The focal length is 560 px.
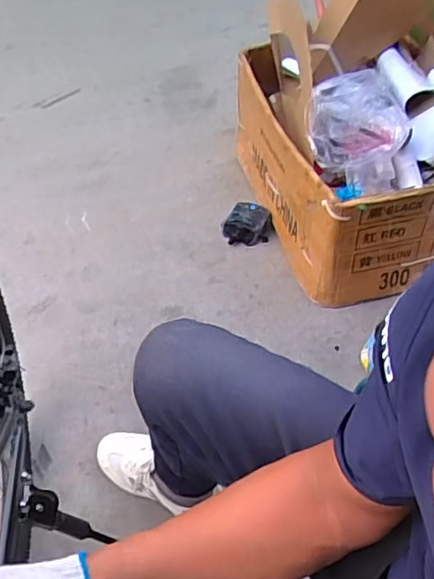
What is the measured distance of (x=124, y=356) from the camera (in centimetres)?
118.0

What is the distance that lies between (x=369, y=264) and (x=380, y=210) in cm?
14.3

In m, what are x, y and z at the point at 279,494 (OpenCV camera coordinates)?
(0.054, 0.177, 0.480)

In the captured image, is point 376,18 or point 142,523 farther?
point 376,18

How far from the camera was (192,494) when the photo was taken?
2.726 ft

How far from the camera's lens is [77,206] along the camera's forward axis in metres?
1.497

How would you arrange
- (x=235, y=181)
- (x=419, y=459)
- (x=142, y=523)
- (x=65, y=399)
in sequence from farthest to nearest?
(x=235, y=181) > (x=65, y=399) > (x=142, y=523) > (x=419, y=459)

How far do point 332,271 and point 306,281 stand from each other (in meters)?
0.101

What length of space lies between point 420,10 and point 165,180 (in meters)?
0.737

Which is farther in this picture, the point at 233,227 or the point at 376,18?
the point at 233,227

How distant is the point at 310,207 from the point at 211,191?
458 millimetres

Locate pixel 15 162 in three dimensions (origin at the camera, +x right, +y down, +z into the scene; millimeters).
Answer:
(-589, -372, 1638)

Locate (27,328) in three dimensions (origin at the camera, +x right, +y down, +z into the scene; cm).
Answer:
(-41.9, 8.7, 123.9)

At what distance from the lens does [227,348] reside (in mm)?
574

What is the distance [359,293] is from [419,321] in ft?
2.945

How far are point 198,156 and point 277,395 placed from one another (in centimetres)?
113.8

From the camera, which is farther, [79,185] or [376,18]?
[79,185]

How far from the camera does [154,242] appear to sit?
4.522 ft

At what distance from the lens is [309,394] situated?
0.559 m

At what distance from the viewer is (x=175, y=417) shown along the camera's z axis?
56.0cm

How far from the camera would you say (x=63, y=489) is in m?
1.023

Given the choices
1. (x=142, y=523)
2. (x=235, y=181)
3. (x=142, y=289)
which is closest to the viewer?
(x=142, y=523)

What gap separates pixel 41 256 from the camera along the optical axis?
1.400m
